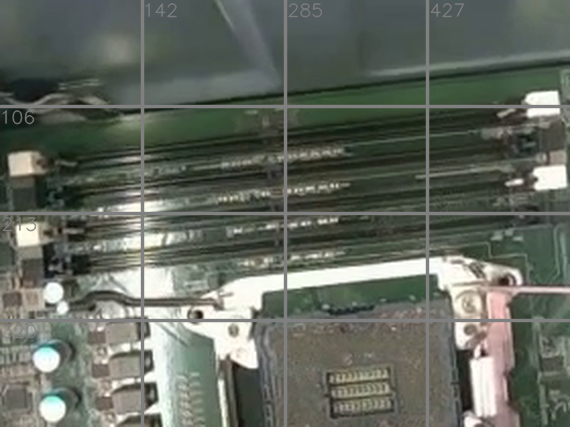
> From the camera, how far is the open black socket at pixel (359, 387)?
Approximately 9.4 inches
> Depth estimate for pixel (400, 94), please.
Approximately 9.5 inches
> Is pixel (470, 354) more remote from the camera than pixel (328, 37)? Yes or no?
Yes
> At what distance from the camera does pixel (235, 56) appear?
Approximately 7.9 inches
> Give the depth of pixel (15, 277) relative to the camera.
Approximately 10.0 inches
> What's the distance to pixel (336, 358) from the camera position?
Approximately 9.5 inches
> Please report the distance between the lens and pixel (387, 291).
Approximately 9.5 inches
